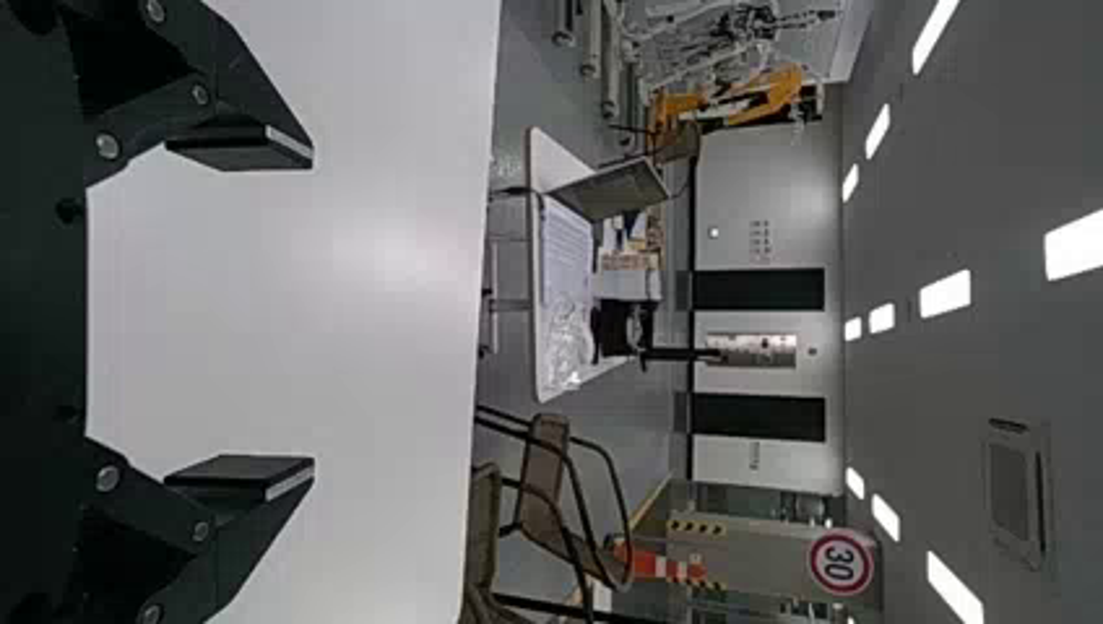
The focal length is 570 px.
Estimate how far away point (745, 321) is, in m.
9.944
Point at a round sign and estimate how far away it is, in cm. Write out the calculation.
Location: (841, 562)
Edges: (820, 585), (860, 545)
Size in pixels = √((860 − 820)² + (585 − 545)²) = 57 px
Real size ≈ 43.6 cm
Depth = focal length × real size ÷ size in pixels = 570 × 43.6 ÷ 57 = 436.0 cm
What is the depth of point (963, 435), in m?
4.315
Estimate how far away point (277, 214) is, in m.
0.425
